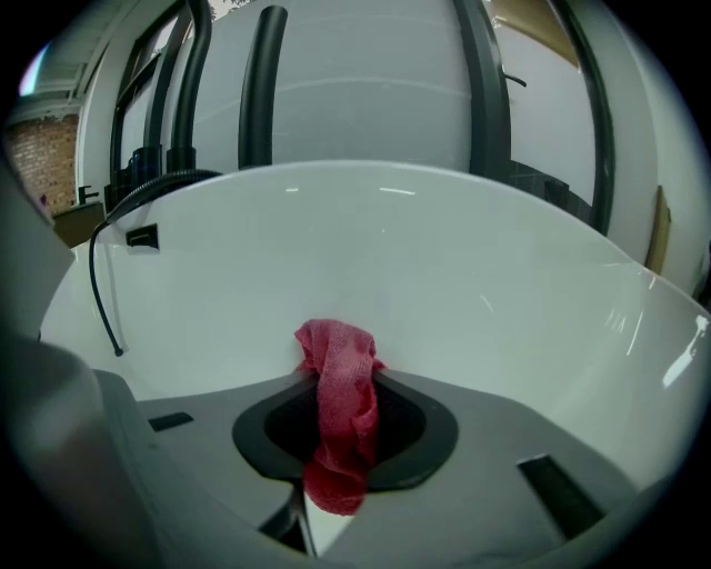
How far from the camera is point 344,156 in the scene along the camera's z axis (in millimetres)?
487

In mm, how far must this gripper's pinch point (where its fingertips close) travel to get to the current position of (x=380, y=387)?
37

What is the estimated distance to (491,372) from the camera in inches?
4.07

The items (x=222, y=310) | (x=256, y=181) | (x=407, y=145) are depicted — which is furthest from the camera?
(x=407, y=145)

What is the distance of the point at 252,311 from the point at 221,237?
56 millimetres

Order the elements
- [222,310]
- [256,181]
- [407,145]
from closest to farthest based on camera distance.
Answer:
1. [256,181]
2. [222,310]
3. [407,145]

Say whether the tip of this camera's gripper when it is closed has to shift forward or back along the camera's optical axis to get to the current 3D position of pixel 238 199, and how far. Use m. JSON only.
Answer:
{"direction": "back", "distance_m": 0.022}

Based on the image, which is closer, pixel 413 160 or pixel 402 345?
pixel 402 345

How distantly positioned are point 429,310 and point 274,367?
0.124 m

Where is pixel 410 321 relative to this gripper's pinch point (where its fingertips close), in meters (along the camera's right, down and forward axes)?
(0.043, -0.030, -0.009)

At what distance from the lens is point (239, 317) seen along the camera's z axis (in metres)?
0.111

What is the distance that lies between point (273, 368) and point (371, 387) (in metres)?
0.087

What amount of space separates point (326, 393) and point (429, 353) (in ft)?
0.235

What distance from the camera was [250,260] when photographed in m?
0.096

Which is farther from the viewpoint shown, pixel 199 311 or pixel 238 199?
pixel 199 311

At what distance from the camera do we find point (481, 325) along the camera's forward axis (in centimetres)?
9.4

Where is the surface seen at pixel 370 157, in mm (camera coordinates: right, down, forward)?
(61, -426, 482)

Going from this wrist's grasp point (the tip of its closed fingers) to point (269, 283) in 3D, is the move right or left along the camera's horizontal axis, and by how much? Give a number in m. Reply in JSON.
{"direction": "left", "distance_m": 0.046}

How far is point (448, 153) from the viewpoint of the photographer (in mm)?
438

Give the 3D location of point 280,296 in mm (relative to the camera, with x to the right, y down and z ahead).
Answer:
(-46, 8, 102)

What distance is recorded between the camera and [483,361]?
101 mm

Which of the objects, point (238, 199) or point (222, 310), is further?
point (222, 310)

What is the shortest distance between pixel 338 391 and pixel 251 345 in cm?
8.5

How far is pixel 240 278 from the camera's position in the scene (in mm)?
100

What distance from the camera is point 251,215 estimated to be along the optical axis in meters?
0.087

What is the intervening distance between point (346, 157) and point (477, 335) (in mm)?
619

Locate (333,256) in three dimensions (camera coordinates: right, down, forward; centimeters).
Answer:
(-1.0, -1.5, 9.0)
